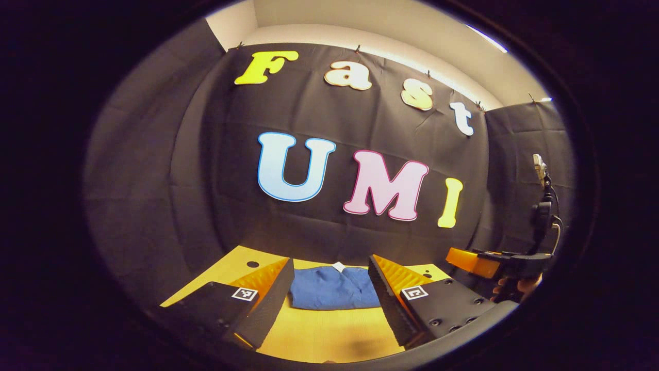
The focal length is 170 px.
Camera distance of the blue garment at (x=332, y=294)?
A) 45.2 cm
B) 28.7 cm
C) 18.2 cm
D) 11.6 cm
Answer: A
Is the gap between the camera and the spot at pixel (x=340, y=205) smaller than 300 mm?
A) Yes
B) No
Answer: B
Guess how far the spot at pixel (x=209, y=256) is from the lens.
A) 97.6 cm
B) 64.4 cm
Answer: B
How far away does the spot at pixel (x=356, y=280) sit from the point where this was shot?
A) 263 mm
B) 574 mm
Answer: B
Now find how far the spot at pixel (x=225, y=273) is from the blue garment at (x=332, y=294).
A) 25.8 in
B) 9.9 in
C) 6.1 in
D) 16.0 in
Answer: D
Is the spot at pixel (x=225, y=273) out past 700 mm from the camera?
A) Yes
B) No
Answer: B
